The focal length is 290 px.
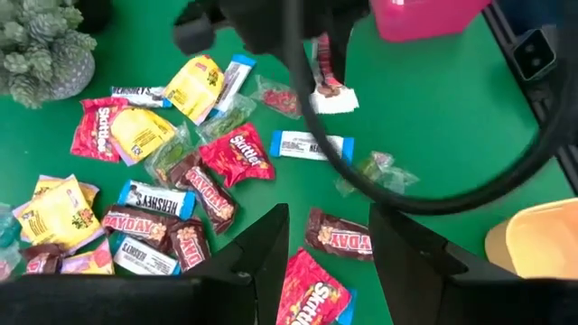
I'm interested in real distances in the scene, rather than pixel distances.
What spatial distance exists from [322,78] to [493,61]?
9.84 inches

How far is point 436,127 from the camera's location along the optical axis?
0.336 m

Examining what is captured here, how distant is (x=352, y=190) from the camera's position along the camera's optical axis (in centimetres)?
31.9

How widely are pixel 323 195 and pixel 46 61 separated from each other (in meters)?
0.337

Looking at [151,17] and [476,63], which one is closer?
[476,63]

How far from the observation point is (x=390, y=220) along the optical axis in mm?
86

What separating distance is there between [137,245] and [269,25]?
28.5cm

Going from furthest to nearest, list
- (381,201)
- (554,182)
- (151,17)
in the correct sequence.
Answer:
(151,17)
(554,182)
(381,201)

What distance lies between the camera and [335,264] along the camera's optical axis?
30.2 centimetres

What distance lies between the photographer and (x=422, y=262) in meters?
0.065

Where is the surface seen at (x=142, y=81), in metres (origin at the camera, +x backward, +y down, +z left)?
(-0.403, -0.116, 0.207)

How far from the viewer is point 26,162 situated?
38.3 cm

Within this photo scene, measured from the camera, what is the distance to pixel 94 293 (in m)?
0.036

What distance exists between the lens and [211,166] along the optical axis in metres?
0.337

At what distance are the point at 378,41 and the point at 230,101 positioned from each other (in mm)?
208

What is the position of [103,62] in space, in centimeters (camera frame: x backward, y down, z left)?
(-42.2, -15.0, 27.5)

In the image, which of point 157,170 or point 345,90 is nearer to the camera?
point 345,90

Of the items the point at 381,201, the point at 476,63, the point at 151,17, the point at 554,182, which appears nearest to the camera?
the point at 381,201

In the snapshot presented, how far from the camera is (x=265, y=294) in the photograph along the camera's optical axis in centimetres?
6.7

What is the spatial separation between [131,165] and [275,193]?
7.42 inches

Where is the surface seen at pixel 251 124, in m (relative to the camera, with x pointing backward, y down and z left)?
(-0.362, -0.051, 0.050)

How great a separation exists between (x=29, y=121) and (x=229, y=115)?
29.4 centimetres

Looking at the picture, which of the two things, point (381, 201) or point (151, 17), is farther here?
point (151, 17)
